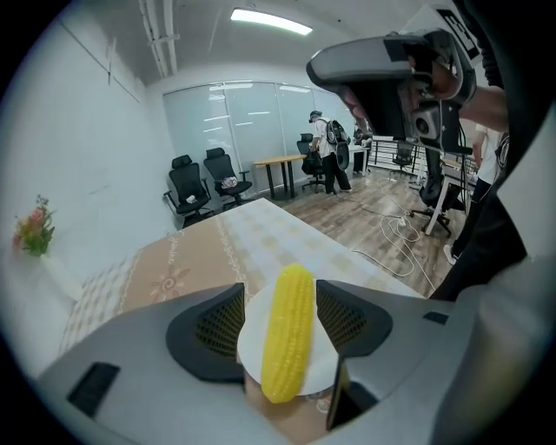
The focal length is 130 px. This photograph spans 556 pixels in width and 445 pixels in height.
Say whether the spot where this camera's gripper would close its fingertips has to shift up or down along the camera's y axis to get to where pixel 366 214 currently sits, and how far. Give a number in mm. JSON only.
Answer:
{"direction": "up", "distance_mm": 138}

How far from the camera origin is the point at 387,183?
2411mm

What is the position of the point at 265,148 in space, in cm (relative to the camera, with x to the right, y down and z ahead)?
(-30.0, -155.3, 260.0)

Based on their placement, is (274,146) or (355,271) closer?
(355,271)

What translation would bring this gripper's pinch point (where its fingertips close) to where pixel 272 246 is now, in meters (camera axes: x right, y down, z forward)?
(-0.024, 0.006, 0.183)

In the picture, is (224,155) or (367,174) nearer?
(224,155)

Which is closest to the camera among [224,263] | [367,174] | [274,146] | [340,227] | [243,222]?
[224,263]

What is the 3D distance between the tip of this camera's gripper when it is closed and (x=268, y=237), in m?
0.214

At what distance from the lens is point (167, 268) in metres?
0.264

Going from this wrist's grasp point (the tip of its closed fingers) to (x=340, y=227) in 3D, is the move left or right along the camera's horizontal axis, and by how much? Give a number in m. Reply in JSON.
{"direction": "right", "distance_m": 0.712}

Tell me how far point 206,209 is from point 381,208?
2.911m

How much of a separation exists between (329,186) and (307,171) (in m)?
0.557

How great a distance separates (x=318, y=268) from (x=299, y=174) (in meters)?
3.190

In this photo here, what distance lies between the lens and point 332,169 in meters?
2.179

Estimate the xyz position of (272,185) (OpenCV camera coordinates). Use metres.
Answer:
(-0.138, -0.685, 2.518)

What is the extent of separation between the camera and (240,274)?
0.783 ft

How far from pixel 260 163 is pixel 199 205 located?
1.151 m

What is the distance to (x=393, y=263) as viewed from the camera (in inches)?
34.87

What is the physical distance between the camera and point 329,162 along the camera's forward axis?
211.8cm

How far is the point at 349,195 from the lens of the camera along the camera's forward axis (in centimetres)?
215.2

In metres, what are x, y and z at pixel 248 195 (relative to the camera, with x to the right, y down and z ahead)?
(-0.691, -0.559, 2.817)

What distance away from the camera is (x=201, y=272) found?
0.822ft

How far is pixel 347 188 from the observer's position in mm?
2317

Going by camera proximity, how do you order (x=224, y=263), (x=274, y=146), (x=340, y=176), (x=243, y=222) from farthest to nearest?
1. (x=274, y=146)
2. (x=340, y=176)
3. (x=243, y=222)
4. (x=224, y=263)

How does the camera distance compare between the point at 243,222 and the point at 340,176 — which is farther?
the point at 340,176

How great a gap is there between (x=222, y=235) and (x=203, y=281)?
0.154 metres

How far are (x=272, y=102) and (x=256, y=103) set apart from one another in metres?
0.362
